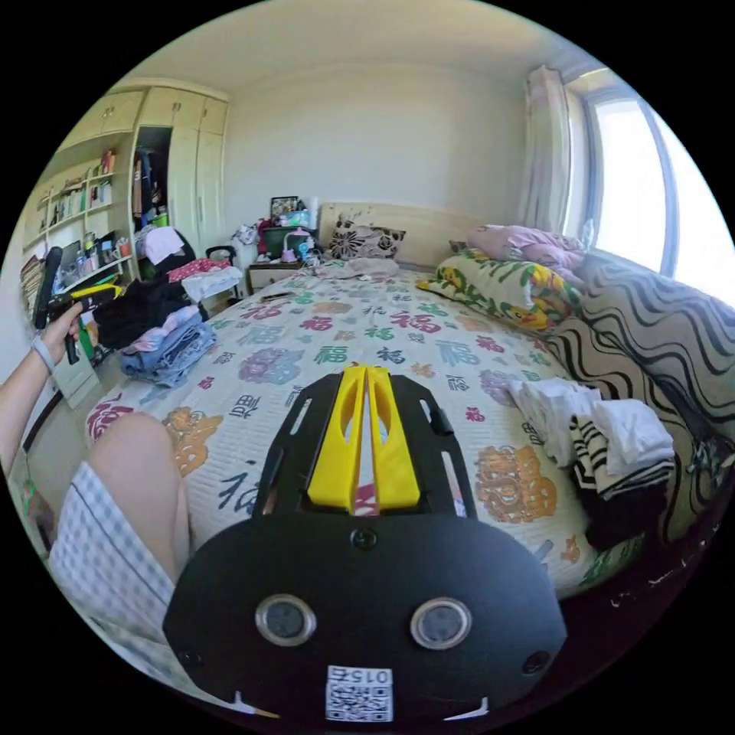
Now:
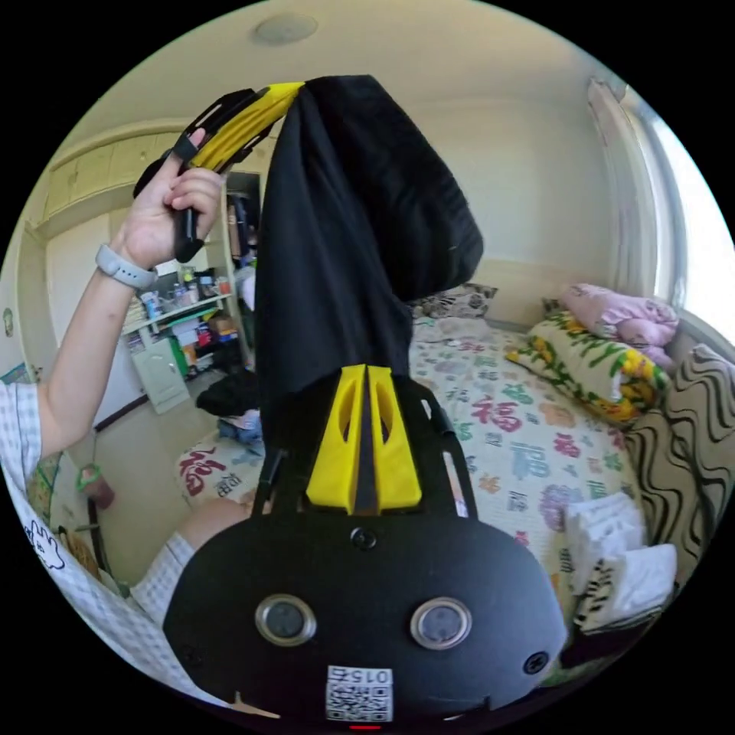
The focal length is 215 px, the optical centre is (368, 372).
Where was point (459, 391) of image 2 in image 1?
[375, 307]
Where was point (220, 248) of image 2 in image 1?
[122, 209]
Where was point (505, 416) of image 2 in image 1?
[424, 322]
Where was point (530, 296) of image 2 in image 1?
[438, 241]
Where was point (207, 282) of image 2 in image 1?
[108, 247]
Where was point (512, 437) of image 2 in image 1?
[434, 336]
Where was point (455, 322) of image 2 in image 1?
[366, 262]
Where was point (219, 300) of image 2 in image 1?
[119, 264]
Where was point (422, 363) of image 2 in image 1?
[334, 292]
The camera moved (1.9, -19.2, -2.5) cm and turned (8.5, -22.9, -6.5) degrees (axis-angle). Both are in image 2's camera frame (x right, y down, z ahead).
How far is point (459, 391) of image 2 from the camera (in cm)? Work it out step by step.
In image 1: (375, 307)
Lens distortion: small
With the camera's turn undone = (375, 307) rotated by (-8.5, 22.9, 6.5) degrees = (472, 342)
Disparity in y = 342 - 391 = -49 px
Pixels from centre = 342 - 372 = -30 px
Depth = (focal length · move down - pixels from centre · move ahead) / disparity = (215 · (-19.2) - (-30) · (-2.5)) / (-49) = (-4128 - 75) / (-49) = -4203 / (-49) = 85.8 cm
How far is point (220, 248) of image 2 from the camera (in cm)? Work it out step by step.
In image 1: (122, 209)
Lens distortion: too large to triangulate
Depth by eye ≈ 160.2 cm
